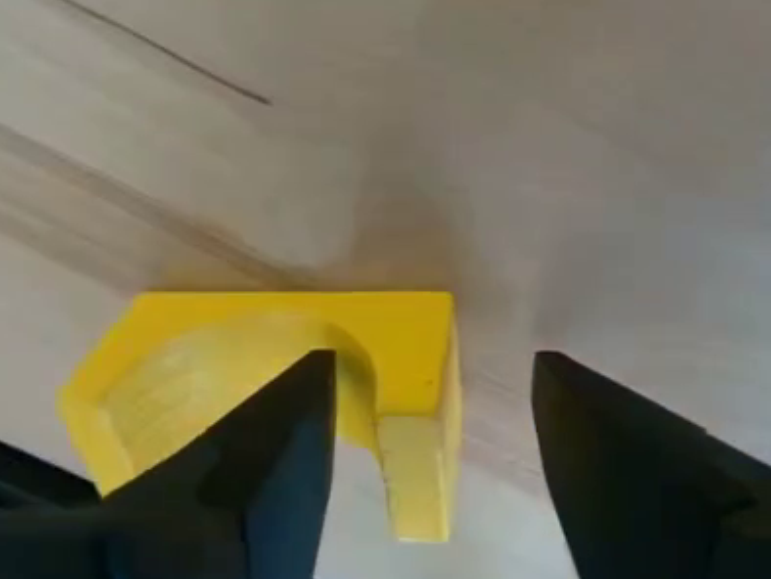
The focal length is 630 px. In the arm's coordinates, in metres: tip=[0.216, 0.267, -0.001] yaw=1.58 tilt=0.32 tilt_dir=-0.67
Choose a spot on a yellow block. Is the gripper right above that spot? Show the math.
Yellow block: pixel (198, 347)
Spot straight below the gripper: (442, 369)
Gap right in the picture ≈ -0.041 m
Gap up in the picture ≈ 0.005 m
Picture right, in the arm's axes = (cos(yaw), sin(yaw)) = (cos(1.58), sin(1.58)) = (-0.009, 1.000)
Picture up, in the arm's axes = (-sin(yaw), cos(yaw)) = (-1.000, -0.009)
Move = gap right × picture right + gap up × picture up = -0.041 × (-0.009, 1.000) + 0.005 × (-1.000, -0.009) = (-0.005, -0.041) m
Target = tip + move = (0.216, 0.267) + (-0.005, -0.041) = (0.211, 0.226) m
Distance to move = √((-0.005)² + (-0.041)²) = 0.041 m
Lined up (within 0.02 m)? 0.041 ≥ 0.02, so no
